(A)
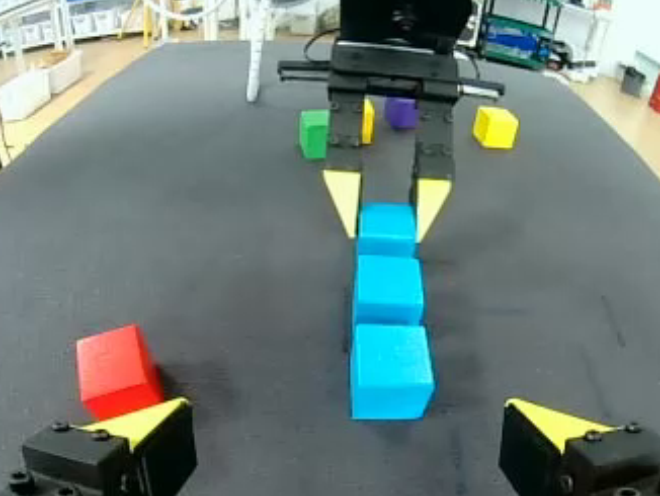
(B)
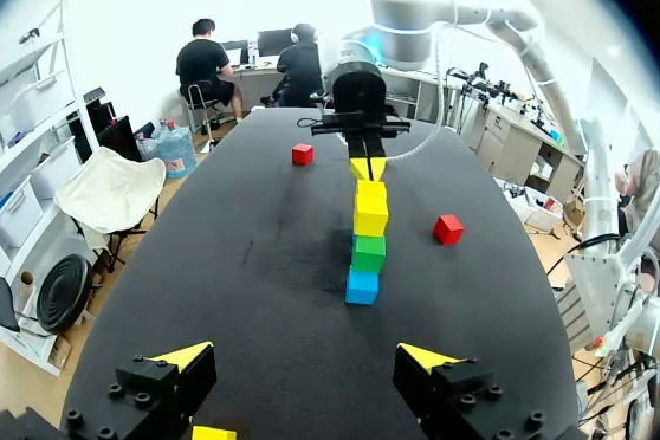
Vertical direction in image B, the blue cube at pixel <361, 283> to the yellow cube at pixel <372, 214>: up.
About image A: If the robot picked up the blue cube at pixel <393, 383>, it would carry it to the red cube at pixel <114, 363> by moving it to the left in the frame.
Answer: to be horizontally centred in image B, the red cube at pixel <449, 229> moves left.
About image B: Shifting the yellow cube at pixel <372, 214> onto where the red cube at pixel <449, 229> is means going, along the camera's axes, 0.134 m right, 0.004 m down and 0.070 m forward.
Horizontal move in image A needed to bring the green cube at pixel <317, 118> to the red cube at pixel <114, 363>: left.
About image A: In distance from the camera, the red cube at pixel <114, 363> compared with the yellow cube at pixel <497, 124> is closer.
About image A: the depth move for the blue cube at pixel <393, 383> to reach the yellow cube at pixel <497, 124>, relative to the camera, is farther
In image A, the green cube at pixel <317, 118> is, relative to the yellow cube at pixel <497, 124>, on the left.
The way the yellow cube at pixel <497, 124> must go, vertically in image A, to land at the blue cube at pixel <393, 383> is down.
